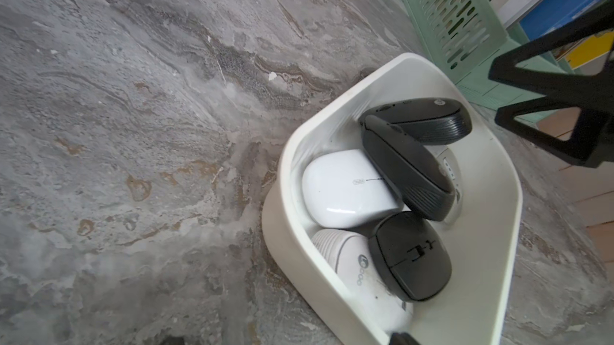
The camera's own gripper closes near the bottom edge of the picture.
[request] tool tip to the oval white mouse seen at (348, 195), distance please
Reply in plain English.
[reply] The oval white mouse seen at (348, 195) lies roughly 11.0 centimeters from the fingertips.
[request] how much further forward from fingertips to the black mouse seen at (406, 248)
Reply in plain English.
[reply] Ignoring sideways offset, the black mouse seen at (406, 248) is ahead of the fingertips along the approach axis by 7.1 centimeters.
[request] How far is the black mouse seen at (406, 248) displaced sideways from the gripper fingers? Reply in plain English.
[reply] Compared with the fingertips, the black mouse seen at (406, 248) sits off to the side by 7.9 centimeters to the right.
